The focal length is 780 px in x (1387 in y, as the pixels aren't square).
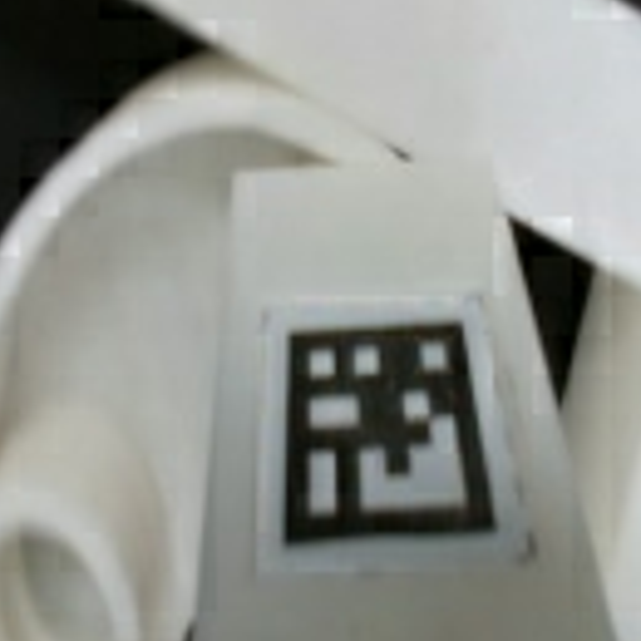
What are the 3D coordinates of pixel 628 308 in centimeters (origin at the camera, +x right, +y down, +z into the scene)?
(5.0, -0.1, 12.4)

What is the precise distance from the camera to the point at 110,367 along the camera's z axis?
138 mm

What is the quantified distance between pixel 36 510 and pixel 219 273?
36mm

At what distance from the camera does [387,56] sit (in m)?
0.108

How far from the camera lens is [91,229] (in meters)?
0.131

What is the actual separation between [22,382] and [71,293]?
1.1 cm

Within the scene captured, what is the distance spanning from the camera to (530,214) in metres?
0.112

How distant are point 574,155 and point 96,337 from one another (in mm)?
81

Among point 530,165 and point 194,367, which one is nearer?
point 530,165

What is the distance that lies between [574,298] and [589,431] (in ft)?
0.051

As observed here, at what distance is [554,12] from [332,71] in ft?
0.102

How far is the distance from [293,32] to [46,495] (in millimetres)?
57

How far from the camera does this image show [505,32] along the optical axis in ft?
0.352

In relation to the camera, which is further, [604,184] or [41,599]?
[41,599]

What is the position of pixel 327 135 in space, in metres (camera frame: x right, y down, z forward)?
(0.001, -0.015, 0.111)

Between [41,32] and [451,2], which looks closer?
[451,2]

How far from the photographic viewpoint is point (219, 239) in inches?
5.23

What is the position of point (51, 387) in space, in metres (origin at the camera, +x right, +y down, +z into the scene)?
(-0.046, 0.006, 0.135)

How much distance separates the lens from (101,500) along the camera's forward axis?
0.128m

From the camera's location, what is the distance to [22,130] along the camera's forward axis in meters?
0.138

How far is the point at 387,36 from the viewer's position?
0.353ft
